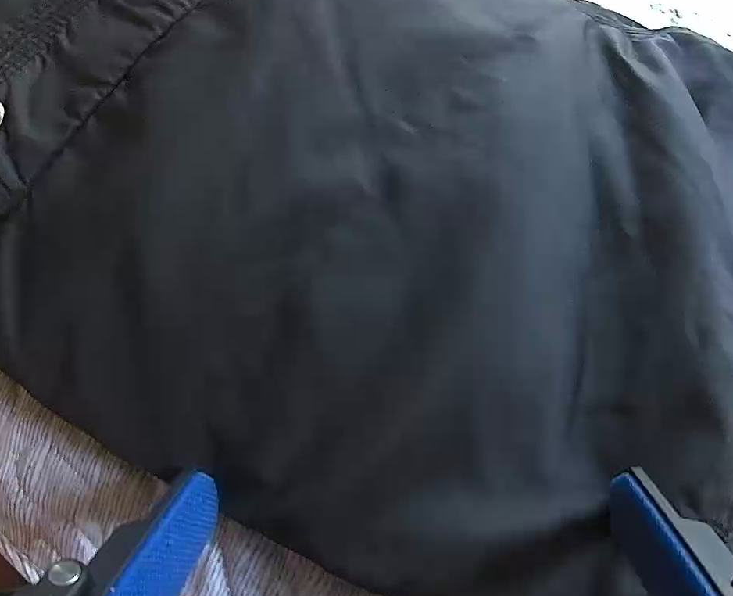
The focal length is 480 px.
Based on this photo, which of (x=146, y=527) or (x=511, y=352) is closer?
(x=146, y=527)

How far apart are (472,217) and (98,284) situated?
99 mm

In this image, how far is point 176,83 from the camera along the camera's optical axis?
122mm

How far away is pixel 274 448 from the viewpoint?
0.113 meters

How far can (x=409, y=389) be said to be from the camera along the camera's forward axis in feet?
0.357

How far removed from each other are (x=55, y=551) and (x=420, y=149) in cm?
15.8

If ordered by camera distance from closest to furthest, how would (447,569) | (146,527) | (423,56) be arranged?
(146,527)
(447,569)
(423,56)

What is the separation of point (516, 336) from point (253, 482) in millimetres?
75

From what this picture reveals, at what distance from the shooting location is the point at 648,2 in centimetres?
35.1

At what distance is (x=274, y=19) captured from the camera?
127mm

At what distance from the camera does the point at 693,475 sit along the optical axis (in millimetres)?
105

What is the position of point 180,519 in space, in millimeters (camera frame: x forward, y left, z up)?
(90, 41, -46)

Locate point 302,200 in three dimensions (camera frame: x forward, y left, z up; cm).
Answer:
(11.6, 1.6, 2.4)

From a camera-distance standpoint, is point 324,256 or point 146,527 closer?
point 146,527

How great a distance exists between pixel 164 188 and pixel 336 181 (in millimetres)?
45

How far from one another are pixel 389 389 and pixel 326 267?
0.033 m

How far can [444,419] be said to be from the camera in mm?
107

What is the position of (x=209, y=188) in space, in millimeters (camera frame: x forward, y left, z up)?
(115, 40, 28)

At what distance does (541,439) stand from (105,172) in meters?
0.136

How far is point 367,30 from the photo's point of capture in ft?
0.417

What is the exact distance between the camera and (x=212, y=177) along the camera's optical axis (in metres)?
0.115

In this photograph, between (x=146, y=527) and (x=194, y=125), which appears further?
(x=194, y=125)

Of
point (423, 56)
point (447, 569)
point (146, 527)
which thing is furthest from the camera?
point (423, 56)
